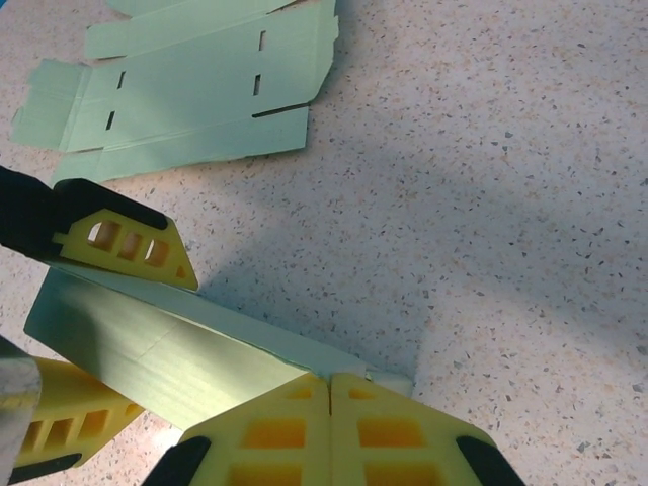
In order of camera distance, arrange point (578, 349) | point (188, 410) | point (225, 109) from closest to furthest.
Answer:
point (188, 410) → point (578, 349) → point (225, 109)

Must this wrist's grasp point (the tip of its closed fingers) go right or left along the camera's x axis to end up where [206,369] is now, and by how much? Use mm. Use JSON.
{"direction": "left", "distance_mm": 41}

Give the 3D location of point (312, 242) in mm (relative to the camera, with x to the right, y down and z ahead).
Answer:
(-8, -3, 252)

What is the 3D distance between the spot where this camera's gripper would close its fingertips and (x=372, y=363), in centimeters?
13.2

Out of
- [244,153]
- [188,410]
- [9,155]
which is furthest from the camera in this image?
[9,155]

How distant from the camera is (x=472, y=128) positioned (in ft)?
0.79

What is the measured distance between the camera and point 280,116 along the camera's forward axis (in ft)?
0.93

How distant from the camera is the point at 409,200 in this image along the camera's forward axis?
0.24m

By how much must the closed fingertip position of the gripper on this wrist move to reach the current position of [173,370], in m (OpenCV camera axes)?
(-0.054, 0.008, 0.044)

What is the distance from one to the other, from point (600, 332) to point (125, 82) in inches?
16.02

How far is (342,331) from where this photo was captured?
0.23 meters

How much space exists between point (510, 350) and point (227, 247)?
0.18 meters

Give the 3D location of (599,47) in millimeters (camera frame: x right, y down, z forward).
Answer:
(160, -117, 229)

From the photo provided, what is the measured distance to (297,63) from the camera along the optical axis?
0.978 feet

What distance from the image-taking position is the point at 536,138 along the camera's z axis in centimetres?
22.5

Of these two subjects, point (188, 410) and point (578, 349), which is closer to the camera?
point (188, 410)

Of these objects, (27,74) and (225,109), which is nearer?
(225,109)

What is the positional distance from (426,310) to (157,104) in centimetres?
27.9

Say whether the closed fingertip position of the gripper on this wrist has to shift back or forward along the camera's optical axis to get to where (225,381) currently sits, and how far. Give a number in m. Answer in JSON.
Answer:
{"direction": "forward", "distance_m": 0.036}

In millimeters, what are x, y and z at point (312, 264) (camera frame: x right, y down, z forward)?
(-8, 11, 247)

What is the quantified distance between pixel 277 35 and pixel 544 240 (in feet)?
0.82

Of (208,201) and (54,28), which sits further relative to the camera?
(54,28)

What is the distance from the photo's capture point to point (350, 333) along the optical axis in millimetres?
227

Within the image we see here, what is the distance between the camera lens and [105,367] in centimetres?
15.0

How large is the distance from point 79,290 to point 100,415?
1.98 inches

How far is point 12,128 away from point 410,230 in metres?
0.38

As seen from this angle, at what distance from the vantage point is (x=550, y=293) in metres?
0.20
